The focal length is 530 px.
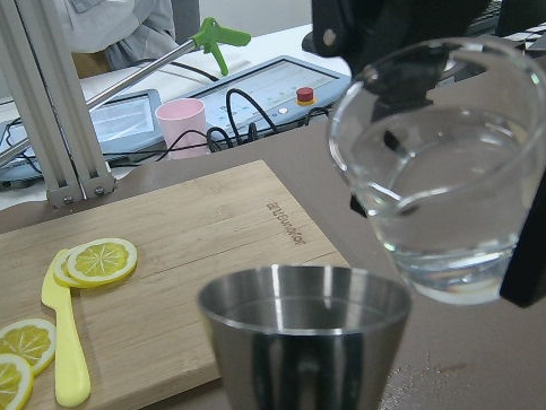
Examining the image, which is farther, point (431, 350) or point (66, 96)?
point (66, 96)

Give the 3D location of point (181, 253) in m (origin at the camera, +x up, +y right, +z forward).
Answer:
(-0.042, -0.079, 0.452)

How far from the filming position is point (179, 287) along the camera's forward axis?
41.8 cm

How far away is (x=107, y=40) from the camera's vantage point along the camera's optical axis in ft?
3.59

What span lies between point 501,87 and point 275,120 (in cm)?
72.7

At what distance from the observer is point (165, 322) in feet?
1.27

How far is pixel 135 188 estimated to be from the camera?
56.5 cm

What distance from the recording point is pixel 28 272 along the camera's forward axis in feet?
1.47

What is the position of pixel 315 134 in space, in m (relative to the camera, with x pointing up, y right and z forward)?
(0.085, 0.052, 0.635)

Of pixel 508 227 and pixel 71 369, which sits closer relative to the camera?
pixel 508 227

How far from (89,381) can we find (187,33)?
1.31 metres

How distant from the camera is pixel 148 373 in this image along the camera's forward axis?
351 millimetres

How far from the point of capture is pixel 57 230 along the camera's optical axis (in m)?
0.49

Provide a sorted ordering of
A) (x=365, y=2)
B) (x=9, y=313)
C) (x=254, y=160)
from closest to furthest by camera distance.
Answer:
(x=365, y=2) < (x=9, y=313) < (x=254, y=160)

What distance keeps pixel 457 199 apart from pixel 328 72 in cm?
89.7

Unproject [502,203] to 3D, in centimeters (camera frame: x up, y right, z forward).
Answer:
(0.0, 5.6, 13.0)

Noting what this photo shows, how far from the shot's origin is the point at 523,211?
11.8 cm

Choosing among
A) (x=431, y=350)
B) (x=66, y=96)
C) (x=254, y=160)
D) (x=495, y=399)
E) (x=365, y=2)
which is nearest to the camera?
(x=365, y=2)

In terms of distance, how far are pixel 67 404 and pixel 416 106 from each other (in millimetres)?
296

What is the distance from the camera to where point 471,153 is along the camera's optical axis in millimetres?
134

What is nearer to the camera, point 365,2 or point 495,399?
point 365,2

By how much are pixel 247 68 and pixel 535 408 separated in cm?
90.3

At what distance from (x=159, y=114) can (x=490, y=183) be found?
28.30 inches
